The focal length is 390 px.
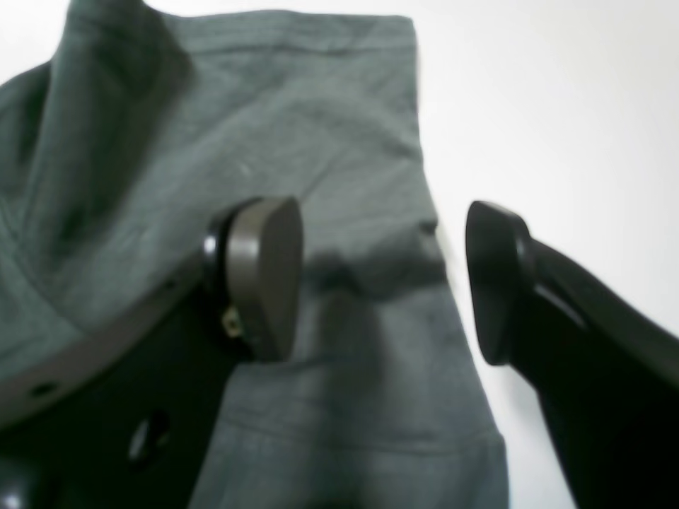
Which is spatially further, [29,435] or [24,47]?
[24,47]

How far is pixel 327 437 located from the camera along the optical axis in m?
0.152

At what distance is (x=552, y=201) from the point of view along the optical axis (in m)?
0.165

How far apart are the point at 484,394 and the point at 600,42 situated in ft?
0.557

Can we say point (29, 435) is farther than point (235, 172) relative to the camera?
No

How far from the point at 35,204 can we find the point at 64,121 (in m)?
0.032

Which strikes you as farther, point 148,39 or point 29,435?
point 148,39

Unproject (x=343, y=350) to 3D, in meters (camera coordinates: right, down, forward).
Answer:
(0.002, 0.038, 0.156)

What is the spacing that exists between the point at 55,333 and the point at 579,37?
0.830 ft

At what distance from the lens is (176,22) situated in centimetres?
16.4

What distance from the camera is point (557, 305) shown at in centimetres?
7.1

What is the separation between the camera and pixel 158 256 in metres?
0.156

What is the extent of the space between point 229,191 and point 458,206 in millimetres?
95

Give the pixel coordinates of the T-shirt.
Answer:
(317, 128)

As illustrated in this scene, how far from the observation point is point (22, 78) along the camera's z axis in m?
0.154

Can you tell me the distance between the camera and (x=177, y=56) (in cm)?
16.4

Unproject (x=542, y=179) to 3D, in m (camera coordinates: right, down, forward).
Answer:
(0.091, -0.033, 0.165)

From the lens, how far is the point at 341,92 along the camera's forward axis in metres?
0.164
